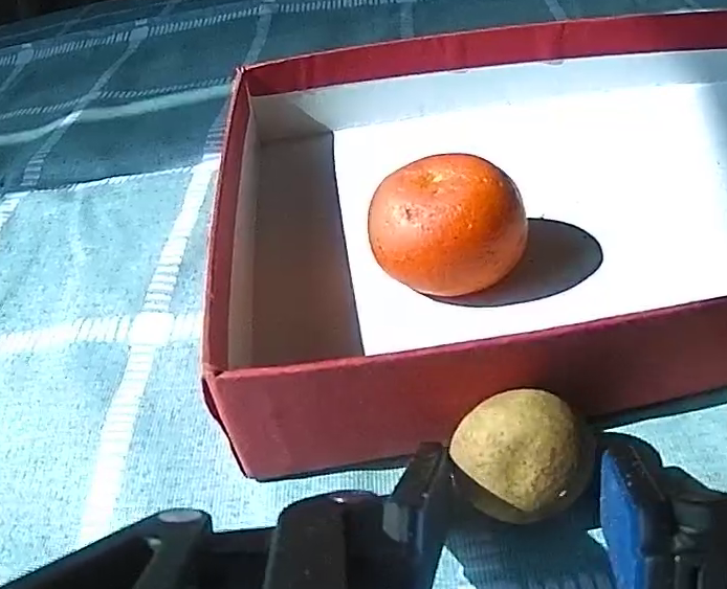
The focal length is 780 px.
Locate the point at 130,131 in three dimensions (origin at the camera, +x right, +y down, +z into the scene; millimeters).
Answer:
(-116, -77, 364)

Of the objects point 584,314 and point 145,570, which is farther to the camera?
point 584,314

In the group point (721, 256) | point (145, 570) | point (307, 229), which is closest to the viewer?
point (145, 570)

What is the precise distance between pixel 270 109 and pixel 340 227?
0.271 ft

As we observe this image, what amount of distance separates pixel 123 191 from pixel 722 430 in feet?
0.809

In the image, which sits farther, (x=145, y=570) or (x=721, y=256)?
(x=721, y=256)

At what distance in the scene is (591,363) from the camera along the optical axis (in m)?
0.167

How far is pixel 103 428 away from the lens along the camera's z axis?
204mm

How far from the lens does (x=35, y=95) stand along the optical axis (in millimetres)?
435

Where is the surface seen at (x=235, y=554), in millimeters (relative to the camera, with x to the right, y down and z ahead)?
(-18, 35, 101)

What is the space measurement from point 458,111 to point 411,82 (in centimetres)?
2.4

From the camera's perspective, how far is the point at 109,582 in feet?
0.289

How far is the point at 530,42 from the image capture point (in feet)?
1.042

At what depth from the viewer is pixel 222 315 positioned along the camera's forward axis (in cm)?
18.8

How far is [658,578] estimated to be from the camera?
98 mm

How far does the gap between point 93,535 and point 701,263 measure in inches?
7.47

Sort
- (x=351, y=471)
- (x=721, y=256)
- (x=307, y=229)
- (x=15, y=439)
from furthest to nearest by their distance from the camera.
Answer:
(x=307, y=229), (x=721, y=256), (x=15, y=439), (x=351, y=471)

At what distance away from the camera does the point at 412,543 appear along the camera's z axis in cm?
10.5

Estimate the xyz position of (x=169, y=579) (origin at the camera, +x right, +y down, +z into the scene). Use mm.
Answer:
(-24, 33, 85)

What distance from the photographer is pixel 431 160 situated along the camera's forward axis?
22.1 centimetres

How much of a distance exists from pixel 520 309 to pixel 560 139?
10.6cm

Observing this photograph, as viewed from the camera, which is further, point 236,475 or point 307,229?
point 307,229

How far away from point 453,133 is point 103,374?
0.167 metres
